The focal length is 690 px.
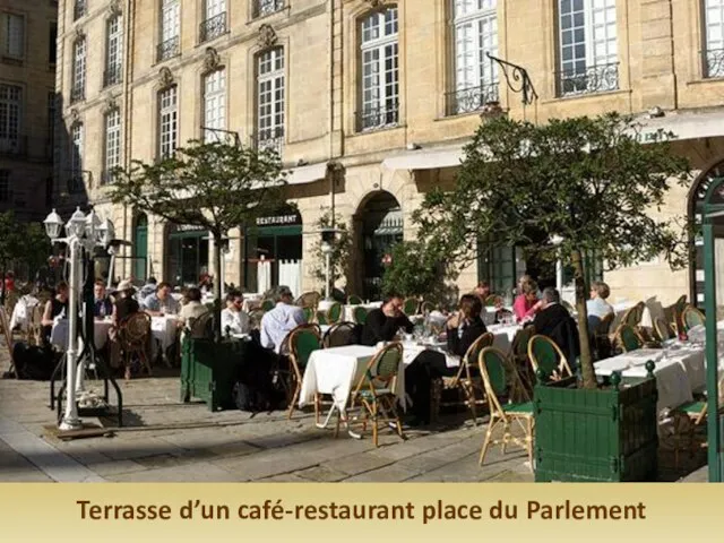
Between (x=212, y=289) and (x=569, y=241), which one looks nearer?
(x=569, y=241)

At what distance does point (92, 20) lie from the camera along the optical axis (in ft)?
92.0

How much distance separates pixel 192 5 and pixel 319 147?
786cm

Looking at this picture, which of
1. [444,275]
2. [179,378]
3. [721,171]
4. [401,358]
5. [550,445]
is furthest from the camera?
[444,275]

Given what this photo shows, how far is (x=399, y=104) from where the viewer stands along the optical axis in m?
16.3

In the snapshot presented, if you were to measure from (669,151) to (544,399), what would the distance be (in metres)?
2.20

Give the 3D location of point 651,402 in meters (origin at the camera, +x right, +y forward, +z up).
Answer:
(1.98, 4.74, -0.90)

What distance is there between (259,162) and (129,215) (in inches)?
681

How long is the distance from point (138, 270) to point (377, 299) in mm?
11615

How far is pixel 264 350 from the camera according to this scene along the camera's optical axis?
745 cm

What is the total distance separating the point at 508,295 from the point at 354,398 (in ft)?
30.5

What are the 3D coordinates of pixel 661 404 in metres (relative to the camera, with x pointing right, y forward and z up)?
(2.29, 5.28, -1.02)

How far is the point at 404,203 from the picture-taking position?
16.0m

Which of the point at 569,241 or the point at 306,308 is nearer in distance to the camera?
the point at 569,241

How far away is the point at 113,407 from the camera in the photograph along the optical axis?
7273 mm

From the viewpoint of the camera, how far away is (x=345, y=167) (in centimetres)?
1717

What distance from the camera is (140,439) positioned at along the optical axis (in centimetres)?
602

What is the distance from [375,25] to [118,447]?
13.8 meters

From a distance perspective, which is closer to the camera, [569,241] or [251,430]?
[569,241]

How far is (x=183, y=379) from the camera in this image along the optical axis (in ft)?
25.2

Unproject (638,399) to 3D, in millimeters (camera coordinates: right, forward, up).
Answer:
(1813, 4531, -842)

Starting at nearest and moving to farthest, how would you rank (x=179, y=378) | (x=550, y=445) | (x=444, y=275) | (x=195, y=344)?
(x=550, y=445), (x=195, y=344), (x=179, y=378), (x=444, y=275)

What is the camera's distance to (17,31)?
3459 centimetres
